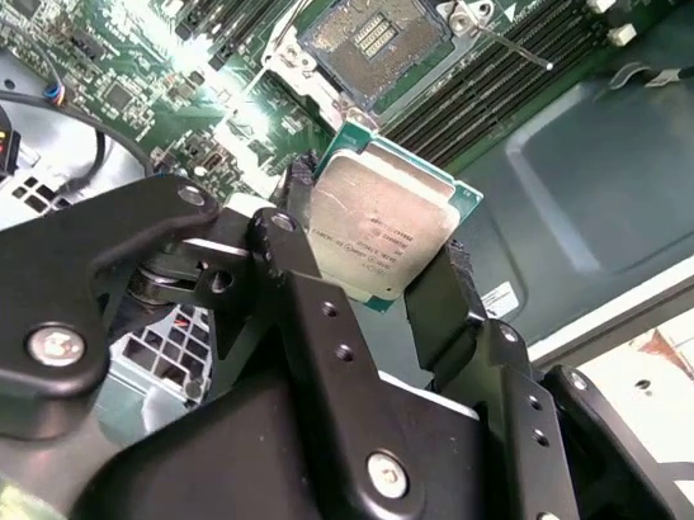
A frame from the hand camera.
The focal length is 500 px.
Could you tell me how far apart point column 4, row 85 and point column 93, row 113 really are?
About 0.056 meters.
Check whether point column 571, row 141 lies at a greater depth than point column 636, row 154.
Yes.
In terms of depth, which comes first from the camera: point column 39, row 313 or point column 680, row 265?
Point column 39, row 313.
For the log: distance between point column 613, row 201 and point column 39, row 313?
About 0.205 meters.
